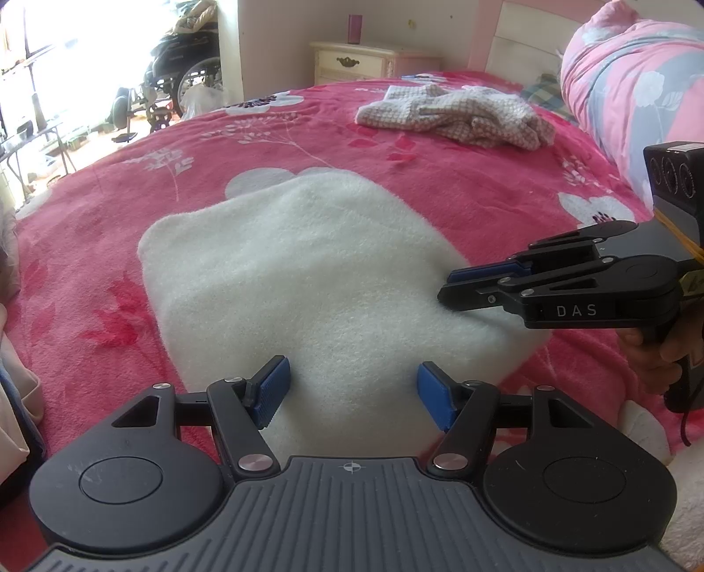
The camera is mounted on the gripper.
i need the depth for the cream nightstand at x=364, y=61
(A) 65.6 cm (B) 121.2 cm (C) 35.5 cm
B

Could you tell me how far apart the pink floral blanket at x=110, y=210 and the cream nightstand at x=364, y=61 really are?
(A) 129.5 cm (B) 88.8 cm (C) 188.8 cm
A

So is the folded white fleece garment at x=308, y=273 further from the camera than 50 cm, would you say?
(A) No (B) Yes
A

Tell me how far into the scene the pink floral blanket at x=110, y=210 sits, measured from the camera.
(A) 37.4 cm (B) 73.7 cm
A

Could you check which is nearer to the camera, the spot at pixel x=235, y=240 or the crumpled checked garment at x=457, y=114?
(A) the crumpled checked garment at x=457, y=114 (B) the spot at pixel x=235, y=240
B

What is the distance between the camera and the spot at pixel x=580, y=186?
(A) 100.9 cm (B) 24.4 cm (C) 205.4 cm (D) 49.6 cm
D

